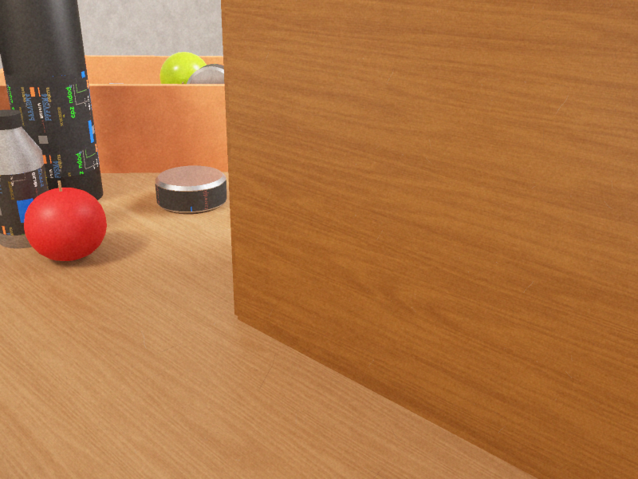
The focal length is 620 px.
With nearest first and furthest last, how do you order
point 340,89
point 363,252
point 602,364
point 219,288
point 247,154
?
point 602,364
point 340,89
point 363,252
point 247,154
point 219,288

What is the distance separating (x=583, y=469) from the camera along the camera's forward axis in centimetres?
34.8

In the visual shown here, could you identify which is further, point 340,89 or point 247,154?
point 247,154

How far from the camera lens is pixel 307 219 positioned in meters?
0.431

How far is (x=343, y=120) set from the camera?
15.09 inches

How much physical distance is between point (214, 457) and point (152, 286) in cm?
23.1

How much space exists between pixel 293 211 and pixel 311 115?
2.89 inches

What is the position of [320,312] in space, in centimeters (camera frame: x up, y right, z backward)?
(-5.3, 0.1, -45.2)

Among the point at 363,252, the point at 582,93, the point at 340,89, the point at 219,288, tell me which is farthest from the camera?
the point at 219,288

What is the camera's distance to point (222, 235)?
2.230 feet

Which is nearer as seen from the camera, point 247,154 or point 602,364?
point 602,364

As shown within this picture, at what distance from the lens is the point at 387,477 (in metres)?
0.369

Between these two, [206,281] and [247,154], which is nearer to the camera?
[247,154]

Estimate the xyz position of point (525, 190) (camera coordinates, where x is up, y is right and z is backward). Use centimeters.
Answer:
(2.5, 10.6, -31.9)

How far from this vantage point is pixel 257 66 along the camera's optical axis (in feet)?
1.370

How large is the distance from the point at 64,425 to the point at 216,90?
1.738 ft

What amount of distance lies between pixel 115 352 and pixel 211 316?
0.085 meters

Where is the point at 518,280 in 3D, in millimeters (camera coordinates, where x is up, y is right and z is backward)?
(-22, 109, -338)

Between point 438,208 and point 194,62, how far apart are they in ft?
2.311

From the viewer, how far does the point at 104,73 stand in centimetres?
103.9

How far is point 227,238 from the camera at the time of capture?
2.206ft

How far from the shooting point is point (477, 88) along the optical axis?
1.048ft

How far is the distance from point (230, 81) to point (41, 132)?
1.176 feet
